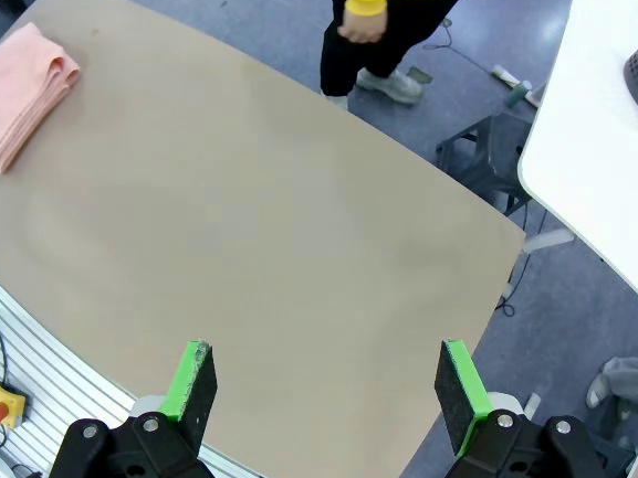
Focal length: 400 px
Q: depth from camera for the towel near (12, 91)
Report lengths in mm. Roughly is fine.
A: 557
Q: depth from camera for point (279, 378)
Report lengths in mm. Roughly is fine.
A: 597
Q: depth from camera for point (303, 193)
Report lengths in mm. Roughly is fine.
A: 650
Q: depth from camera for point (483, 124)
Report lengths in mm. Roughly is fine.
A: 1315
